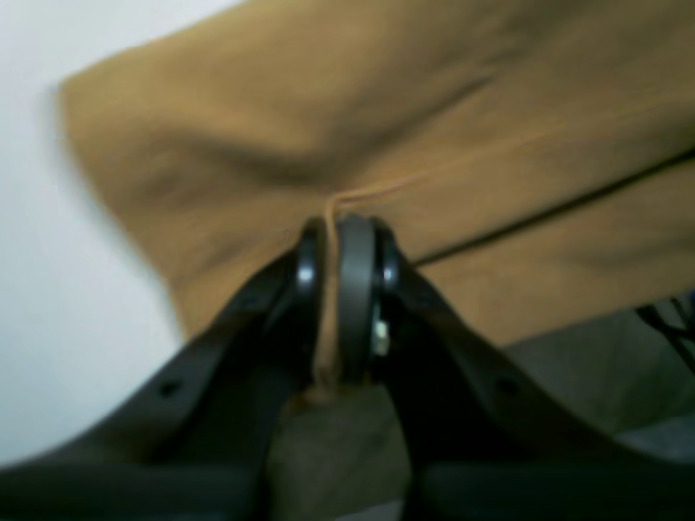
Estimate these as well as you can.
Input: Depth reading at point x=532, y=275?
Output: 0.145m.
Input: How far away from the viewer does point x=76, y=239 sit?
Output: 0.124m.
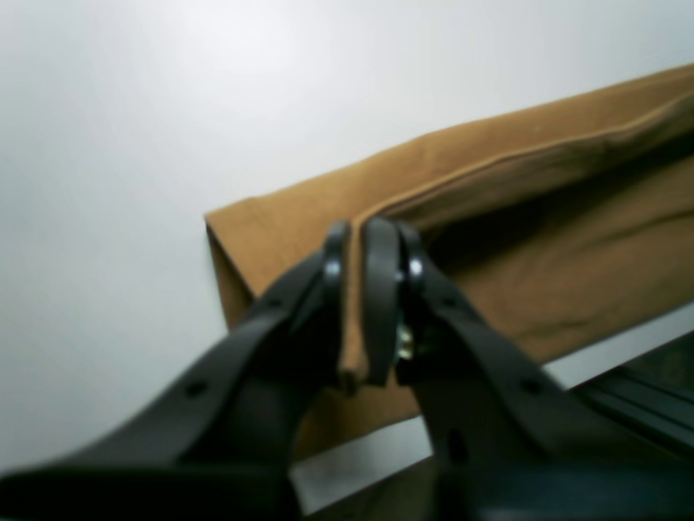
Input: Depth reading at point x=139, y=152?
Output: 0.173m.
Input: How far away from the viewer does point x=114, y=371 sit?
Output: 0.180m.
